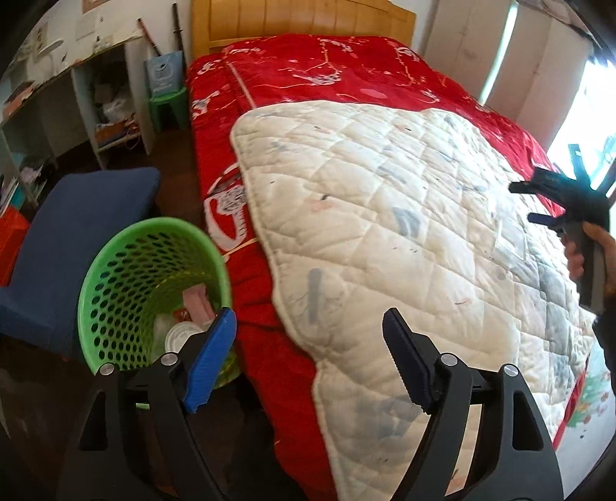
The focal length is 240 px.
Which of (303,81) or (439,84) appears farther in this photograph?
(439,84)

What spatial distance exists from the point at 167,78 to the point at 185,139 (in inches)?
18.29

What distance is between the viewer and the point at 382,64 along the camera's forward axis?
3.595 feet

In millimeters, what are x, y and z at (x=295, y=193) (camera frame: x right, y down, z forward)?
(-17, -63, 268)

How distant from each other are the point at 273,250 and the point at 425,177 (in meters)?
0.269

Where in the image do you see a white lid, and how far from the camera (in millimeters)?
(180, 335), 400 millimeters

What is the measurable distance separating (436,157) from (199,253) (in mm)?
462

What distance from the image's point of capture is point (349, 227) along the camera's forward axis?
23.5 centimetres

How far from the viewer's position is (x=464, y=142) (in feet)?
1.744

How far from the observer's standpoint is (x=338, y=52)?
1011 millimetres

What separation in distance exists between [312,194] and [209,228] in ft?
0.595

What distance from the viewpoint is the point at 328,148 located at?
1.078 feet

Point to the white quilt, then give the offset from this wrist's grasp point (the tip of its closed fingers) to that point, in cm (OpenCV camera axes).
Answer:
(385,215), offset (8.3, -7.1, 12.1)

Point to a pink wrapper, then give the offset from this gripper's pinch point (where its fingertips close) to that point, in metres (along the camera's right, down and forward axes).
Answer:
[196, 304], offset (-0.222, 0.073, 0.288)

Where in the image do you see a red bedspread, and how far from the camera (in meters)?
(316, 77), 0.667 meters

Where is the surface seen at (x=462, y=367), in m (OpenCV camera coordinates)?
(0.053, 0.041, 0.063)

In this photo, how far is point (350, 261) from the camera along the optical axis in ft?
0.695

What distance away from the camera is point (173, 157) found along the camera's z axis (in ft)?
3.660

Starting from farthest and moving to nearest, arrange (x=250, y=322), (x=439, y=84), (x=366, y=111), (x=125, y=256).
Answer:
1. (x=439, y=84)
2. (x=366, y=111)
3. (x=125, y=256)
4. (x=250, y=322)

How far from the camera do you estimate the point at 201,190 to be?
398mm

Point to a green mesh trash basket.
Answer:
(127, 278)

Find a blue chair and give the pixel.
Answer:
(77, 215)
